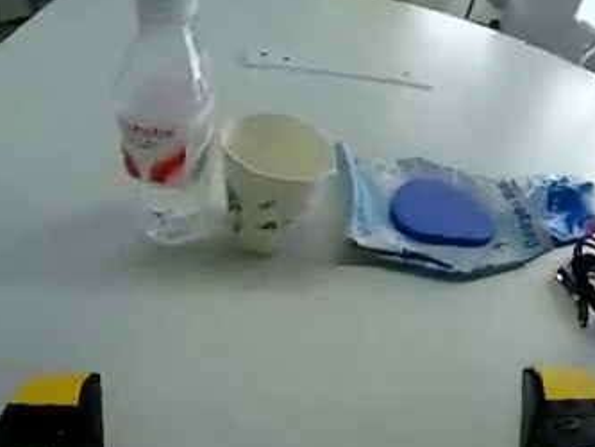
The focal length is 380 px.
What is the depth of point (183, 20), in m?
0.16
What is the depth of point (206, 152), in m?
0.22
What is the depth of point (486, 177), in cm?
39.2
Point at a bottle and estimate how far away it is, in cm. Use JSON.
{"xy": [163, 97], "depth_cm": 17.8}
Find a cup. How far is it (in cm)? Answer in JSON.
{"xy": [277, 160], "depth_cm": 25.4}
